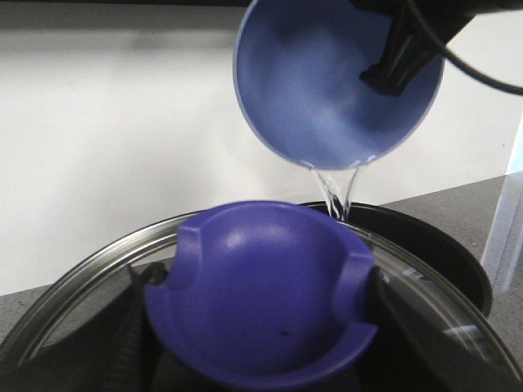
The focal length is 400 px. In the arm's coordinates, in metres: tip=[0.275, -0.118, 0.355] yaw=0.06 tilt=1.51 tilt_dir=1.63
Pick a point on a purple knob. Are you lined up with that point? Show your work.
Purple knob: pixel (261, 295)
Where the gripper would land if lowered vertically: (260, 294)
Gap right in the picture ≈ 0.000 m
Gap up in the picture ≈ -0.004 m
Picture right, in the arm's axes = (cos(yaw), sin(yaw)) = (cos(0.06), sin(0.06)) = (0.998, 0.060)
Picture up, in the arm's axes = (-sin(yaw), cos(yaw)) = (-0.060, 0.998)
Move = gap right × picture right + gap up × picture up = 0.000 × (0.998, 0.060) + (-0.004) × (-0.060, 0.998) = (0.000, -0.004) m
Target = tip + move = (0.275, -0.118) + (0.000, -0.004) = (0.275, -0.122) m
Length of the move = √(0.000² + (-0.004)²) = 0.004 m
Lined up (within 0.02 m)? 0.004 < 0.02, so yes
